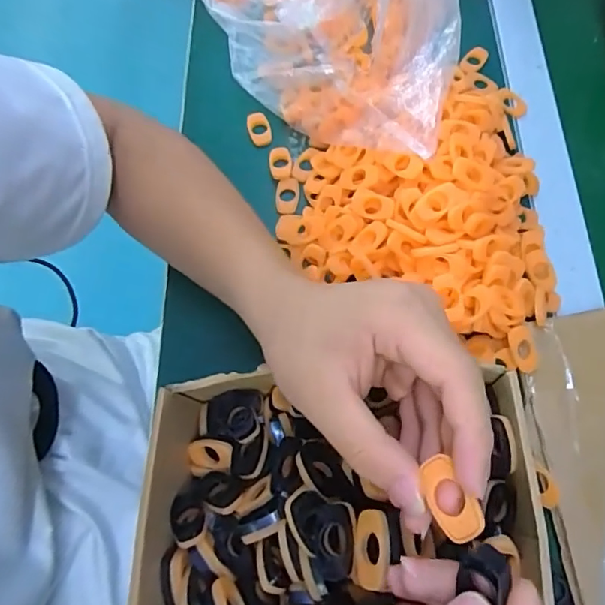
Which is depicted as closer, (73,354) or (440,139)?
(440,139)

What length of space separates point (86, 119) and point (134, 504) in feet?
1.005

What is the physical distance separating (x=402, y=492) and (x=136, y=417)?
1.090 ft

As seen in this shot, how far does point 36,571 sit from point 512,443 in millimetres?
324

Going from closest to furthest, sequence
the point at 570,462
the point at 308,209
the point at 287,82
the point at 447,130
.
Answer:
the point at 570,462 < the point at 447,130 < the point at 308,209 < the point at 287,82

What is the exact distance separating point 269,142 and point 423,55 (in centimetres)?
15.2

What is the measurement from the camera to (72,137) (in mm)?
307

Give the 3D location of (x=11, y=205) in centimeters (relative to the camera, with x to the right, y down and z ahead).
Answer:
(-15.3, -5.3, 28.7)

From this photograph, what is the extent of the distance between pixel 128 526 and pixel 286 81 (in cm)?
40.2

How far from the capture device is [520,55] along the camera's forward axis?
45.8cm

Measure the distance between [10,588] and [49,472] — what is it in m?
0.084

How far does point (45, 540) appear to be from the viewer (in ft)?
1.246

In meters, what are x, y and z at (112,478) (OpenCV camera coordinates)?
(-0.149, 0.141, 0.431)

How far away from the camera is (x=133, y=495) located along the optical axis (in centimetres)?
44.4

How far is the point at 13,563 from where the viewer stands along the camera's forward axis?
0.347m

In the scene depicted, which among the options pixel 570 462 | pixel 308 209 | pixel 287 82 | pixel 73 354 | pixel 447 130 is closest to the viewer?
pixel 570 462

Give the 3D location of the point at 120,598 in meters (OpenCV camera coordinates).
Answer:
(-0.138, 0.231, 0.421)

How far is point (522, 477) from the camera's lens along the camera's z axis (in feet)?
0.894

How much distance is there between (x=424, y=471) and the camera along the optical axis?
0.201 meters

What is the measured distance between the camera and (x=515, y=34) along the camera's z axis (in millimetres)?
465

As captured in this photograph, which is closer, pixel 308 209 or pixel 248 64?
pixel 308 209

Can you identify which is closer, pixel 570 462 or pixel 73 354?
pixel 570 462

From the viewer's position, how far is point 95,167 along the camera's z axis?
0.326m
